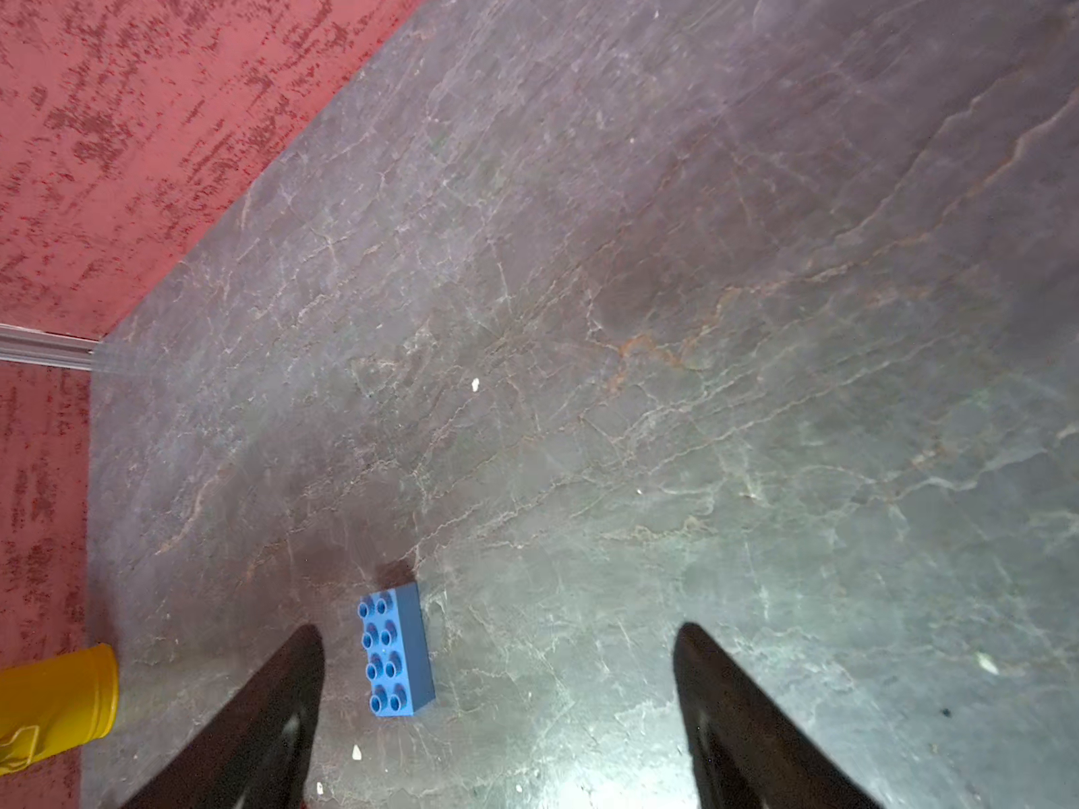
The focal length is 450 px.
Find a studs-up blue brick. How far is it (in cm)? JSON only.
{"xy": [396, 656], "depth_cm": 26.4}
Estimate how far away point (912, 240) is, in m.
0.170
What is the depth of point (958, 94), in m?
0.167
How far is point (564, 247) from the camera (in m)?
0.252
